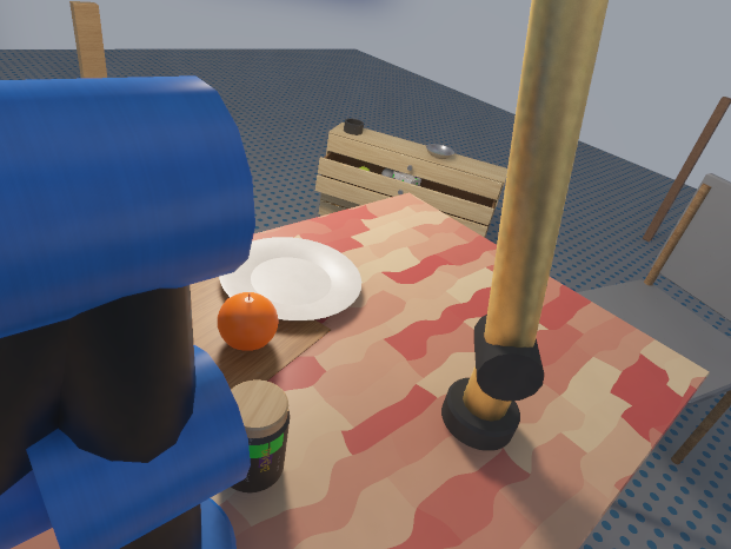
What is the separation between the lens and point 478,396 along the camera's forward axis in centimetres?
59.0

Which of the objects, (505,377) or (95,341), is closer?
(95,341)

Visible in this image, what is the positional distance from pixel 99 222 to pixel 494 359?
1.418 ft

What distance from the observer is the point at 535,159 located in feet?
1.392

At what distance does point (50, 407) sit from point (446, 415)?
463 millimetres

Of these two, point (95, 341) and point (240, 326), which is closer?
point (95, 341)

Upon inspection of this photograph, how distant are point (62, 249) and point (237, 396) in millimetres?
322

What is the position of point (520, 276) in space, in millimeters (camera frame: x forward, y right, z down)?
(487, 152, 2)

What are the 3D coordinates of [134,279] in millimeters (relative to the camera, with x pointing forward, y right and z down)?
(217, -100, 2)

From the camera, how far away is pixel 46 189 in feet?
0.590

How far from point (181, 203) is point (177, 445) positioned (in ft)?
0.536

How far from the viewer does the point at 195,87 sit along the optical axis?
0.232 metres

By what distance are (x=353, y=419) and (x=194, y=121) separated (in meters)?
0.469

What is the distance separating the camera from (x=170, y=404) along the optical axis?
280 mm

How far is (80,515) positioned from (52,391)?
0.073m

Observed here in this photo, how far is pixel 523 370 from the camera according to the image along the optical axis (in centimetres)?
53.6

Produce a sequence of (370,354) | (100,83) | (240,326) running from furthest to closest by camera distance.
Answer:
(370,354) → (240,326) → (100,83)

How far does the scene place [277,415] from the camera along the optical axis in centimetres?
47.2

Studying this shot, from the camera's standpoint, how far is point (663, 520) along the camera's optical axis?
146.9 centimetres

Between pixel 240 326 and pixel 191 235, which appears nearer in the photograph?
pixel 191 235

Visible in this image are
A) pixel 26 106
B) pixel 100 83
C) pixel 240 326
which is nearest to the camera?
pixel 26 106

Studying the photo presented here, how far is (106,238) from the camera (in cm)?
19.6

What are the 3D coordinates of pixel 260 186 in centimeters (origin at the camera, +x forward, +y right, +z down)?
(278.5, -58.4, -48.9)
